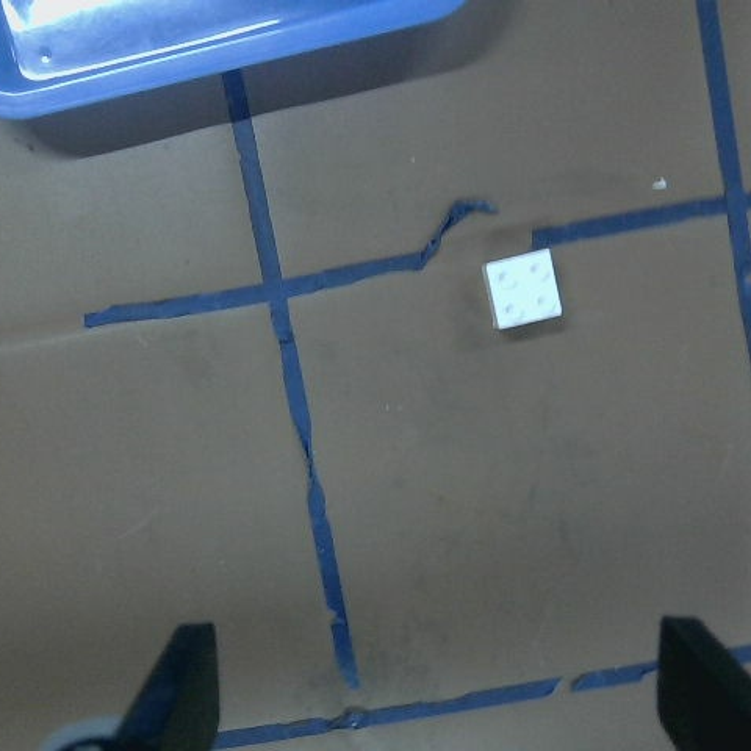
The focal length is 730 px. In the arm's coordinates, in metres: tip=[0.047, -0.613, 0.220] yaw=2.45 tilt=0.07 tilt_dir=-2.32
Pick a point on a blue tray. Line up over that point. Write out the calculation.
Blue tray: at (24, 58)
Going straight down, the gripper lands at: (403, 467)
Error right in the image ≈ -0.187 m
Error up in the image ≈ 0.214 m
Image right, in the arm's axes = (cos(yaw), sin(yaw)) = (cos(2.45), sin(2.45)) = (-0.770, 0.638)
Image up, in the arm's axes = (-sin(yaw), cos(yaw)) = (-0.638, -0.770)
Move = error right × image right + error up × image up = -0.187 × (-0.770, 0.638) + 0.214 × (-0.638, -0.770) = (0.007, -0.284) m
New position = tip + move = (0.047, -0.613) + (0.007, -0.284) = (0.054, -0.897) m
Length of the move = √(0.007² + (-0.284)²) = 0.284 m
Lined up already (within 0.02 m)? 0.284 ≥ 0.02, so no
